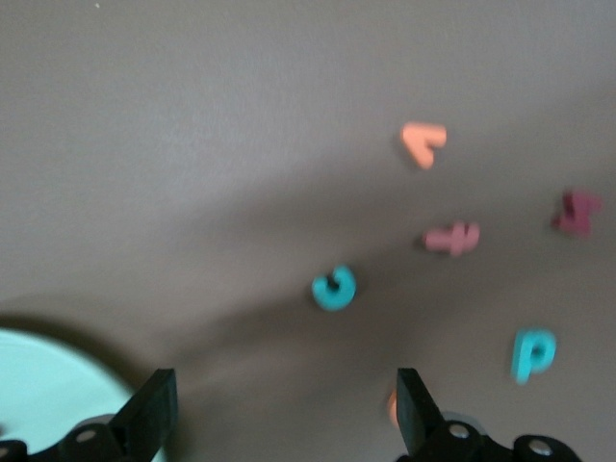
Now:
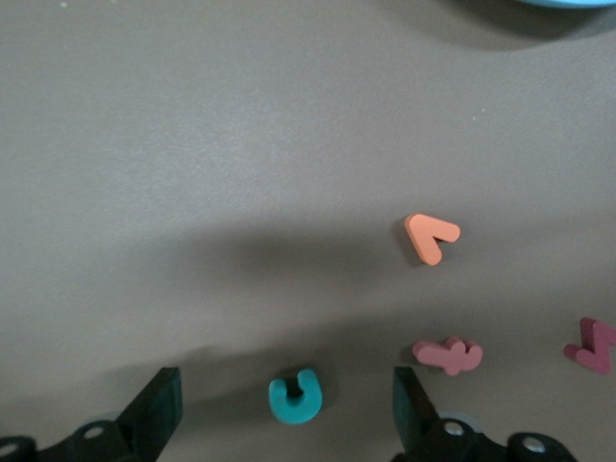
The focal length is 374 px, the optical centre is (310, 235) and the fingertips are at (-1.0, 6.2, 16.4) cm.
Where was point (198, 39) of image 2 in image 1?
[205, 12]
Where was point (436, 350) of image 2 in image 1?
[441, 234]
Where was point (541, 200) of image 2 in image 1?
[515, 98]
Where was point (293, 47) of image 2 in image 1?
[283, 4]
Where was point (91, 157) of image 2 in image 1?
[143, 127]
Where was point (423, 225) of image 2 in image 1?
[414, 135]
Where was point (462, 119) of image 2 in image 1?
[437, 40]
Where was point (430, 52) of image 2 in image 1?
out of view
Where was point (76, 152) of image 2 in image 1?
[131, 124]
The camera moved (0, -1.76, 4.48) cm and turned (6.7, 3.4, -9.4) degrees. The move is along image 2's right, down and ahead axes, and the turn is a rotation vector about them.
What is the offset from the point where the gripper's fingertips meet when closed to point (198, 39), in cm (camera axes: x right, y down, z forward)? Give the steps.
Match in image 1: (205, 12)
Lens distortion: small
With the camera's turn undone = (205, 12) rotated by (-6.7, -3.4, 9.4) degrees = (221, 50)
Disparity in x = 221 - 198 = 23 px
Pixels from centre = 221 - 310 = -89 px
Depth = (focal length × move right - pixels from centre × move ahead) / disparity = (374 × 0 - (-89) × 4.48) / 23 = (0 - (-398.72)) / 23 = 398.72 / 23 = 17.3 cm
Right of the camera = (x - centre x) × depth / focal length = (198 - 310) × 17.3 / 374 = -5.2 cm
Down from the camera = (y - centre y) × depth / focal length = (39 - 235) × 17.3 / 374 = -9.1 cm
Offset = (right, down, depth) - fingertips = (-5.2, -9.1, 17.3) - (-1.0, 6.2, 16.4) = (-4.2, -15.3, 0.9) cm
Would the fingertips close on that exact spot? no
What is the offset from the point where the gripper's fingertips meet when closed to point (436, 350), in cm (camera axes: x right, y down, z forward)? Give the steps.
Match in image 1: (441, 234)
Lens distortion: small
With the camera's turn undone = (441, 234) rotated by (-6.7, -3.4, 9.4) degrees = (413, 297)
Disparity in y = 297 - 350 = -53 px
Pixels from centre = 297 - 235 = 62 px
Depth = (focal length × move down - pixels from centre × move ahead) / disparity = (374 × (-1.76) - 62 × 4.48) / (-53) = (-658.24 - 277.76) / (-53) = -936 / (-53) = 17.7 cm
Right of the camera = (x - centre x) × depth / focal length = (436 - 310) × 17.7 / 374 = 6.0 cm
Down from the camera = (y - centre y) × depth / focal length = (350 - 235) × 17.7 / 374 = 5.4 cm
Offset = (right, down, depth) - fingertips = (6.0, 5.4, 17.7) - (-1.0, 6.2, 16.4) = (7.0, -0.8, 1.3) cm
Would the fingertips close on that exact spot? no
